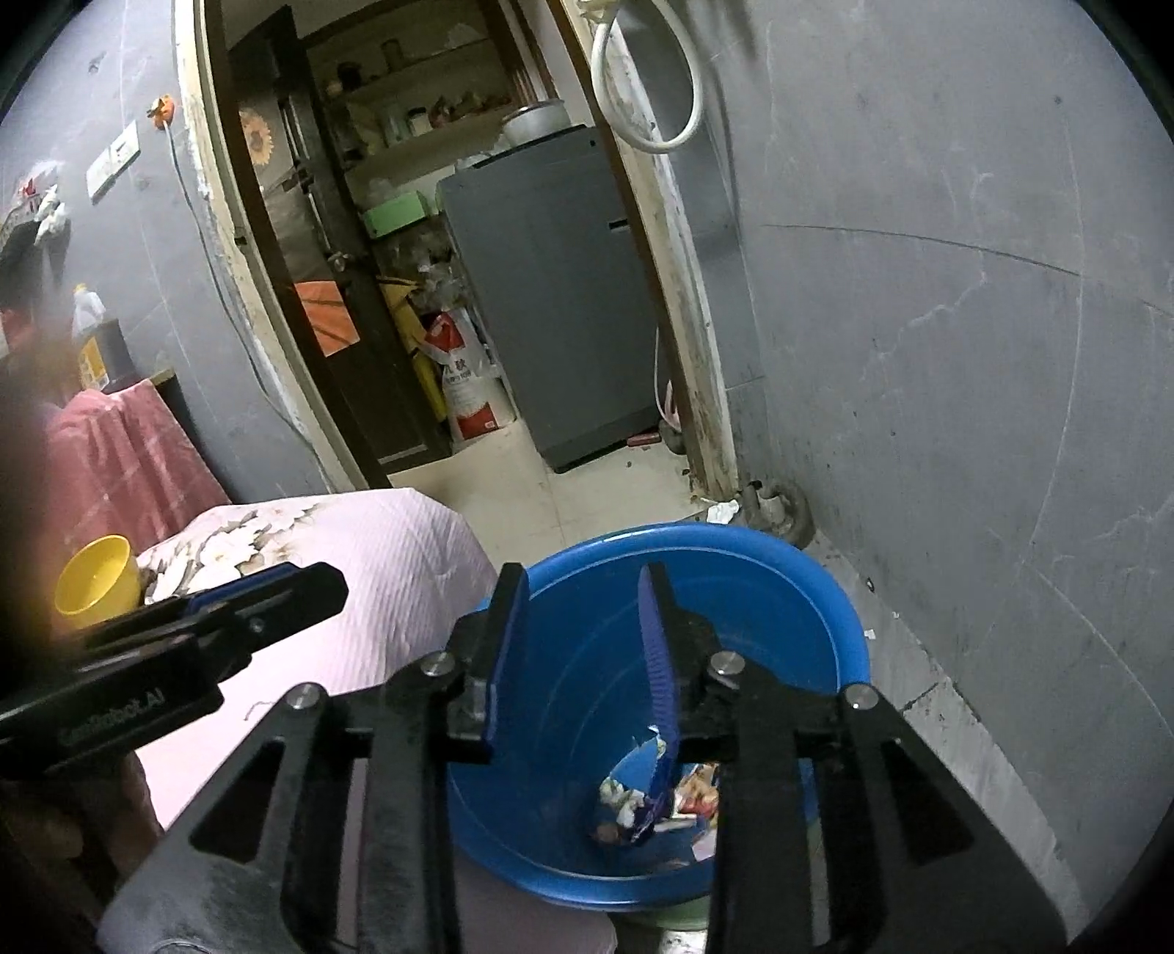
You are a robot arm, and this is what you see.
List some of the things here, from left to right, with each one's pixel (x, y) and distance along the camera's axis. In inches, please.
dark wooden door: [320, 232]; 47.5 in
green plastic box: [404, 210]; 59.0 in
pink tablecloth: [411, 566]; 12.6 in
white red plastic bag: [478, 404]; 65.2 in
blue plastic basin: [525, 817]; 9.6 in
silver metal pot: [529, 123]; 37.5 in

